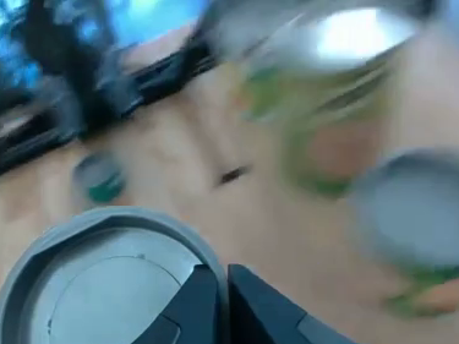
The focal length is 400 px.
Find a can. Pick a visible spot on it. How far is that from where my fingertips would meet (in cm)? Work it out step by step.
Where the fingertips would meet: pixel (220, 283), depth ~ 11.0 cm
Can: pixel (333, 50), depth ~ 19.3 cm
Forward = object depth - fingertip depth = 19.3 - 11.0 = 8.3 cm
Right of the fingertips ~ 6.3 cm
Down from the fingertips ~ -9.9 cm
Straight-line distance = sqrt(forward**2 + right**2 + down**2) = sqrt(8.3**2 + 6.3**2 + (-9.9)**2) = 14.4 cm
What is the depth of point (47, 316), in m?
0.121
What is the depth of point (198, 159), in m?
0.520
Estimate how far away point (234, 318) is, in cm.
9.1
